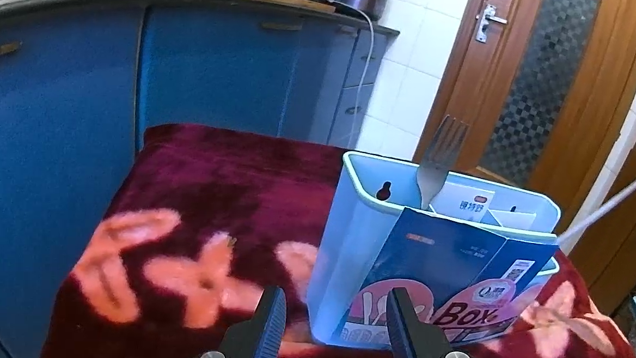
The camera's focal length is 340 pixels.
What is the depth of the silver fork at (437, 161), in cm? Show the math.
Physical size ≈ 5.8 cm
Opposite edges: (420, 197), (458, 120)
Size in pixels = √((458 - 420)² + (197 - 120)²) = 86 px
Distance = focal length × physical size / size in pixels = 340 × 5.8 / 86 = 22.9 cm
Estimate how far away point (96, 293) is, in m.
0.20
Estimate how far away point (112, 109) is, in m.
0.41
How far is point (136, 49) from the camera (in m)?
0.40
